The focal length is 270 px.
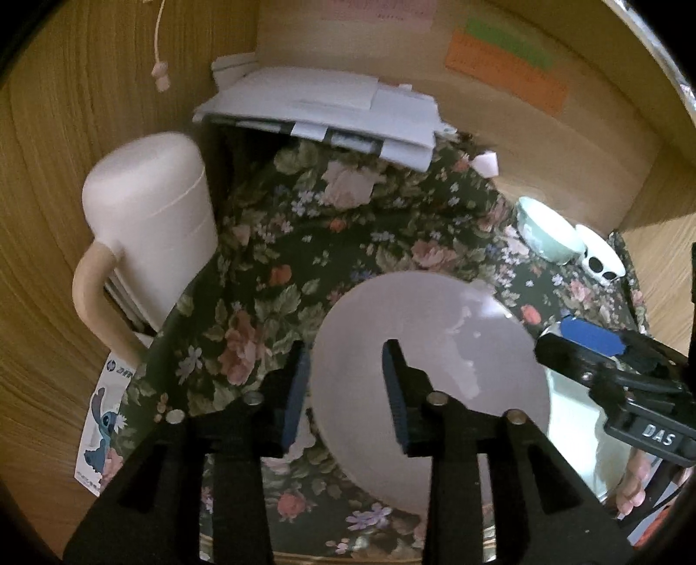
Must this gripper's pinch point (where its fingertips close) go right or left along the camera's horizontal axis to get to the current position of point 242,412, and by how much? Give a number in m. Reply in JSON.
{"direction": "left", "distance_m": 0.031}

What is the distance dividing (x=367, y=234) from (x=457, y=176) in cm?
12.3

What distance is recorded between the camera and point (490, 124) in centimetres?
30.9

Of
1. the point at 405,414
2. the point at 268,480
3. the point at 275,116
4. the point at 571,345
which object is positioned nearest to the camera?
the point at 405,414

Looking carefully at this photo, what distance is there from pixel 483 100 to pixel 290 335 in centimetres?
39.4

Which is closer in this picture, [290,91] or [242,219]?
[290,91]

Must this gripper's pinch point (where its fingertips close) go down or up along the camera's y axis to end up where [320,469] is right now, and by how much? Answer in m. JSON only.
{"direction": "down", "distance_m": 0.083}

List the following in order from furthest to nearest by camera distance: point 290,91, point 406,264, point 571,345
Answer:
point 406,264, point 290,91, point 571,345

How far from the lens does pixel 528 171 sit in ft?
1.149

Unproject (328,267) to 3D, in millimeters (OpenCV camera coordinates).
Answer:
(-18, -12, 247)

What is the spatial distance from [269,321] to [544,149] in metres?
0.474

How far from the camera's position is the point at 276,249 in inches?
10.10

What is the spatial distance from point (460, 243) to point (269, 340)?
0.247 meters

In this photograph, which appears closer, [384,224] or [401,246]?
[401,246]

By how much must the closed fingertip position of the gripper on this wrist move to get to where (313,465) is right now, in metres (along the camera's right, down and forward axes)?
(-0.021, 0.080, 0.004)

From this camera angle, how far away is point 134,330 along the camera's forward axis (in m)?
0.171

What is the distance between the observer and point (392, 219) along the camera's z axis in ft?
1.003

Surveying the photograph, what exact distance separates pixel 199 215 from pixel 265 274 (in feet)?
0.355

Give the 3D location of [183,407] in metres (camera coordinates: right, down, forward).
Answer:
(-0.106, 0.082, 0.134)

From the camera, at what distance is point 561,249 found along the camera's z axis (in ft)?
0.963

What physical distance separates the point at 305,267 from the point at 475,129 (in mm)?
324

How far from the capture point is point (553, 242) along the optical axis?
295mm

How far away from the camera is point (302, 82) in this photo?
0.212 meters

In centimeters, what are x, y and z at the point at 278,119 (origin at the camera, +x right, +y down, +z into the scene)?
(-5.3, -12.3, 17.3)

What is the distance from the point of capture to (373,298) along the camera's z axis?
6.25 inches

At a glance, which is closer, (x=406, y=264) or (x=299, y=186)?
(x=299, y=186)

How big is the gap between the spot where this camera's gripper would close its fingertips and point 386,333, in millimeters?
30
